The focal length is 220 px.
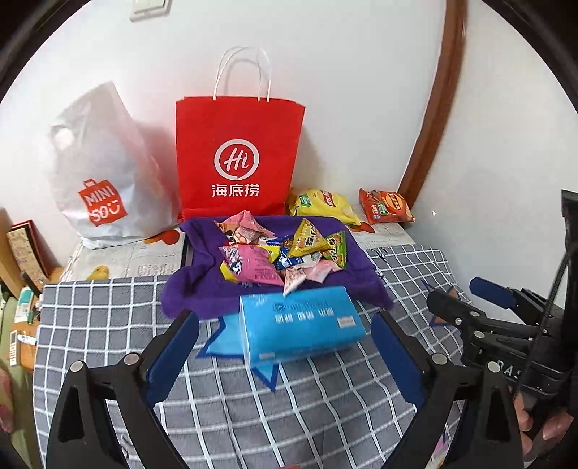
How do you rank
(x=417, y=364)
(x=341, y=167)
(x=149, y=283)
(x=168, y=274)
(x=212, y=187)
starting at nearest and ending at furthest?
(x=417, y=364)
(x=149, y=283)
(x=168, y=274)
(x=212, y=187)
(x=341, y=167)

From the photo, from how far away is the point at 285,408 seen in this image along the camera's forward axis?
223 millimetres

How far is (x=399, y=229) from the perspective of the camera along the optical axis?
0.60 meters

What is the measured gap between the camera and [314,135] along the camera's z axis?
0.50 meters

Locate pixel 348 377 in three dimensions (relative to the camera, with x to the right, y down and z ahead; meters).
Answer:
(0.089, 0.178, 0.265)

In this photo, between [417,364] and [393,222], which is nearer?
[417,364]

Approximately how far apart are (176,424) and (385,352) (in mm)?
252

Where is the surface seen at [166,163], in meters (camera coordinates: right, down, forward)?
(-0.268, -0.196, 0.425)

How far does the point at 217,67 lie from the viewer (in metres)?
0.32

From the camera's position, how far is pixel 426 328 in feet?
1.11

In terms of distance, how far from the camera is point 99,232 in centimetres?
32.8

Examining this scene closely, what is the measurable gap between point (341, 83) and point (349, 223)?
0.36m

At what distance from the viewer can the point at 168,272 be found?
0.35 metres

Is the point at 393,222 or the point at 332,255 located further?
the point at 393,222

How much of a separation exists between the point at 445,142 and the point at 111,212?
88.8cm

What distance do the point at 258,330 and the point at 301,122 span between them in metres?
0.35

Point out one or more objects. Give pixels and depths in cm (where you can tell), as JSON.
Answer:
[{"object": "red paper bag", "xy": [238, 158], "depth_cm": 38.1}, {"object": "white plastic bag", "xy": [105, 173], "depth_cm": 26.2}, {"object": "cloth", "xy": [202, 292]}]

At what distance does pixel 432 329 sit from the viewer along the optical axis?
336mm
